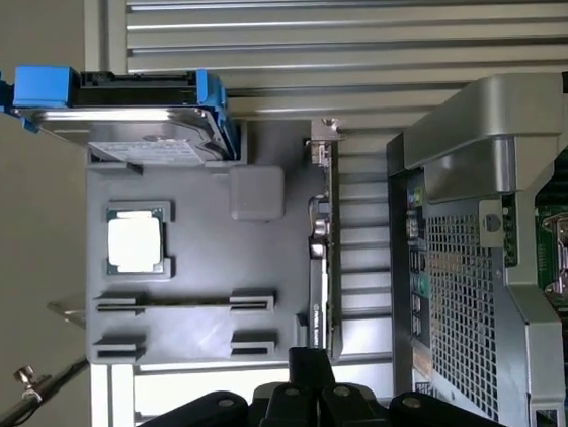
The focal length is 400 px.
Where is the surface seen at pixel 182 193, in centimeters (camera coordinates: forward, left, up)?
(34.2, 8.7, 1.7)

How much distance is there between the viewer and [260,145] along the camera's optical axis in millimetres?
347

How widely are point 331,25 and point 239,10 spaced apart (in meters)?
0.085

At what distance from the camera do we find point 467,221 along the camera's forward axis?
24.0 cm

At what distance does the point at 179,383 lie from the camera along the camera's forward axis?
0.347 metres

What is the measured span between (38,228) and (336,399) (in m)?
1.309

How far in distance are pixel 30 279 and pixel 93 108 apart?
1.206 metres

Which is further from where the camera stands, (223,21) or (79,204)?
(79,204)

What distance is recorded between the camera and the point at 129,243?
324 millimetres

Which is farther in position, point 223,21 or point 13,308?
point 13,308

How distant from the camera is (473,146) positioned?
0.211m

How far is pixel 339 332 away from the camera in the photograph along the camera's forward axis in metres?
0.342

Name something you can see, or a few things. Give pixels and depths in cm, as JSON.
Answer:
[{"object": "gpu", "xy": [322, 246], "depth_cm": 26.8}, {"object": "grey tray", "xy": [198, 258], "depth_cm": 34.1}]

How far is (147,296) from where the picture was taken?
1.105ft

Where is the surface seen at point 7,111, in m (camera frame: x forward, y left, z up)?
(0.197, 0.140, 0.052)

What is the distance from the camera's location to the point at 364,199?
0.354 m

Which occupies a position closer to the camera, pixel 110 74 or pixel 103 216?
pixel 110 74

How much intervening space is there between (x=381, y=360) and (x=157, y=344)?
0.635ft
